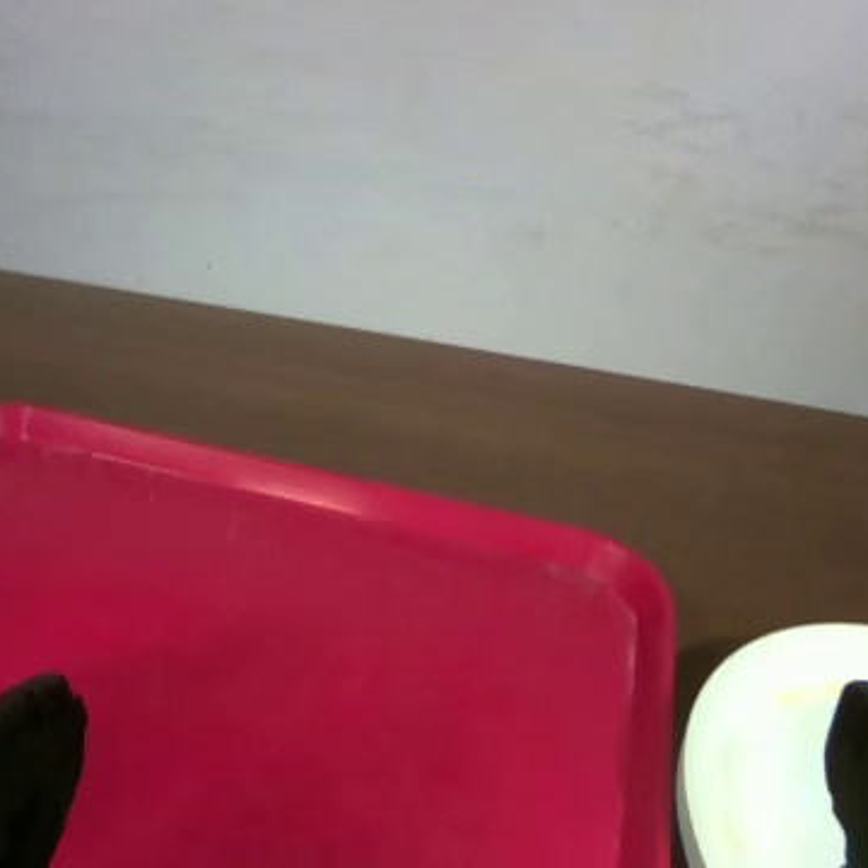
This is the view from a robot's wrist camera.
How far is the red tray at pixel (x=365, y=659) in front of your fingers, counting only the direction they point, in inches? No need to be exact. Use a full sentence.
Moving straight along its axis, the tool tip reaches the level of the red tray at pixel (x=365, y=659) after 7in.
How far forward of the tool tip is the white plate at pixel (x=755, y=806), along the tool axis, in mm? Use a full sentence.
The approach-axis offset between the TCP and the white plate at pixel (x=755, y=806) is 120mm.
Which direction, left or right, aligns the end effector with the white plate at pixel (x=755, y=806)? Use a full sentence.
In the photo, the white plate at pixel (x=755, y=806) is found to the right of the gripper.
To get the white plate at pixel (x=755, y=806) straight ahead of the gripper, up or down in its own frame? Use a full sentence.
In the gripper's frame, the vertical direction toward the white plate at pixel (x=755, y=806) is down.
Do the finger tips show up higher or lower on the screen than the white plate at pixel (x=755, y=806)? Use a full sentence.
The finger tips are higher in the photo.
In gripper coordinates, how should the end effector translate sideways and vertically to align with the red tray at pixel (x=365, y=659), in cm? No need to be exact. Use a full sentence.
The in-plane displacement from the gripper axis to the red tray at pixel (x=365, y=659) amounts to 4cm to the left and 15cm down.
